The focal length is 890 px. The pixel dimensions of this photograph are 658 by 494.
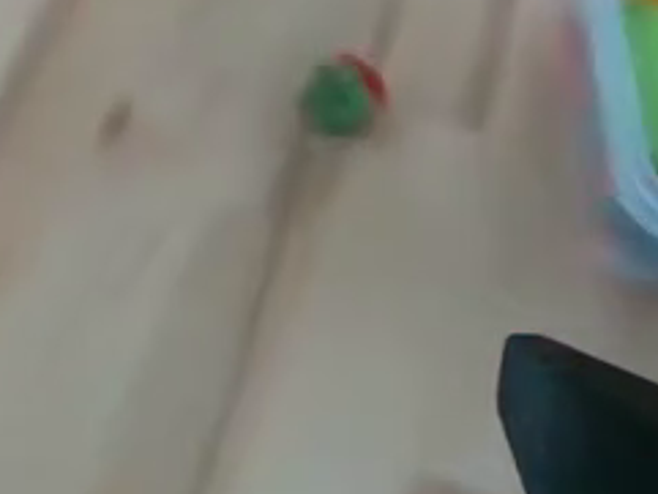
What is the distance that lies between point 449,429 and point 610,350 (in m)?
0.06

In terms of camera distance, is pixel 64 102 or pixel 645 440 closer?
pixel 645 440

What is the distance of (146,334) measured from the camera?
280 mm

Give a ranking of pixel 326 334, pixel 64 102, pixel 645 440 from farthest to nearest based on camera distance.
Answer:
pixel 64 102
pixel 326 334
pixel 645 440

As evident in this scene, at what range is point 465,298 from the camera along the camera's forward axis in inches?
12.07

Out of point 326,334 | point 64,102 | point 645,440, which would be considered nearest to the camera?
point 645,440

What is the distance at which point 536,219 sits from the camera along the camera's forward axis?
1.068 feet

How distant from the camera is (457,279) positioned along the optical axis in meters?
0.31

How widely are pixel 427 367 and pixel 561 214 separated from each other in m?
0.08

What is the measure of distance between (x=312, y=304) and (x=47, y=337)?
8.7cm

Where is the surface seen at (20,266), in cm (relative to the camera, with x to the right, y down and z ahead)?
(-10.3, 0.7, 28.2)

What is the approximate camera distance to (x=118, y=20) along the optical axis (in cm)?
33.5

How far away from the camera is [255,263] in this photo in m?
0.30

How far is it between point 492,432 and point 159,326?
10.8 centimetres

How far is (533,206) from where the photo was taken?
32.8 cm

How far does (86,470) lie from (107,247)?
7.5 cm

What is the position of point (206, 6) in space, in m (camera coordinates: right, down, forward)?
(-0.049, -0.095, 0.346)

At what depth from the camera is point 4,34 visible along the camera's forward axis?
323 millimetres

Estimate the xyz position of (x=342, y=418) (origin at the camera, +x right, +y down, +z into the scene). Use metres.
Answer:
(0.003, 0.053, 0.280)

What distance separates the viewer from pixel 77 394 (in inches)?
10.52

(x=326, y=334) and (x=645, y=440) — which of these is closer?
(x=645, y=440)

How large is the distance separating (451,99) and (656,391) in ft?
0.85
